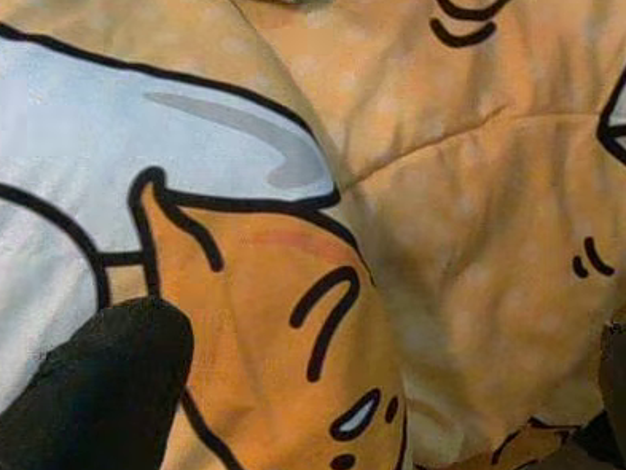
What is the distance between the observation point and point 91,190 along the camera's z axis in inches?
10.42

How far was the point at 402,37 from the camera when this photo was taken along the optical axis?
1.060ft

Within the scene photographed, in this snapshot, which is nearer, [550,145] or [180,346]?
[180,346]

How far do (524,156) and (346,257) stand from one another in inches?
4.32

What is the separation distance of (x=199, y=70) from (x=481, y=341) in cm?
19.9

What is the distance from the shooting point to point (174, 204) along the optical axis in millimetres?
265

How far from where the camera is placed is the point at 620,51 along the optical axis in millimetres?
313

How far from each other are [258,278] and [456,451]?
6.60 inches

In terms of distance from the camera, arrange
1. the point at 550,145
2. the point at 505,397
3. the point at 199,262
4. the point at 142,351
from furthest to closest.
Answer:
1. the point at 505,397
2. the point at 550,145
3. the point at 199,262
4. the point at 142,351

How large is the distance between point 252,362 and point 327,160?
10.3cm

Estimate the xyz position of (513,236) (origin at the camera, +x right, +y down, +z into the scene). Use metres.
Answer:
(0.101, 0.001, 0.327)

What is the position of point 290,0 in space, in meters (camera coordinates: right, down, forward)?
(-0.011, -0.118, 0.339)

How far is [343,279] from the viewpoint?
0.269 m

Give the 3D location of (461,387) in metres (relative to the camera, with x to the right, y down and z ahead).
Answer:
(0.082, 0.085, 0.353)

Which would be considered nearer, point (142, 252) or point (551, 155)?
point (142, 252)

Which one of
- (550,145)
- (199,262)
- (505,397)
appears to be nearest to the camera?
(199,262)

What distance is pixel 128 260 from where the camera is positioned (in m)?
0.260

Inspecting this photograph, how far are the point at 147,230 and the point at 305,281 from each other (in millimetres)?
66

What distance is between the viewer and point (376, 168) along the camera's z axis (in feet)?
1.018

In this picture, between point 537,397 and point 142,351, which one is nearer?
point 142,351

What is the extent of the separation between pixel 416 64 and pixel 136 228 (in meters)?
0.154

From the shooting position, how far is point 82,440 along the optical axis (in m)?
0.066

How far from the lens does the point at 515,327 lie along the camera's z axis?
345 millimetres
